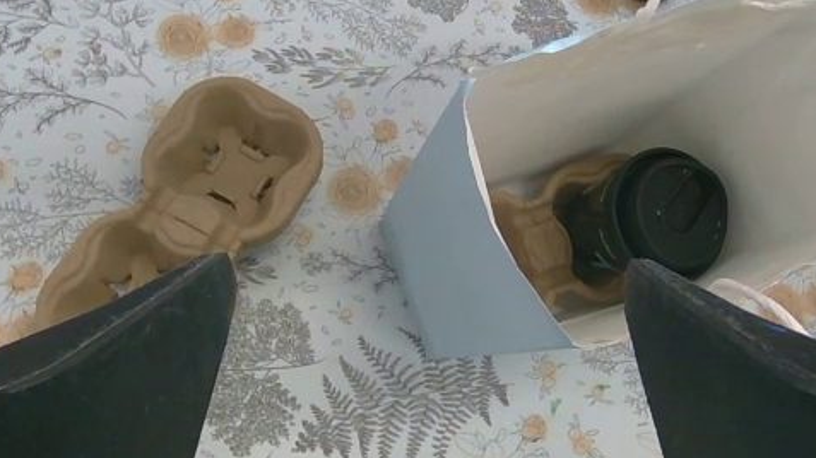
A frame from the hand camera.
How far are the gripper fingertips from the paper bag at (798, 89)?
The gap is 29.4 centimetres.
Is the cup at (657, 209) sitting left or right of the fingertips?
Easy: right.
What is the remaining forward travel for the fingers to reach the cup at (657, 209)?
The cup at (657, 209): 17.9 centimetres.
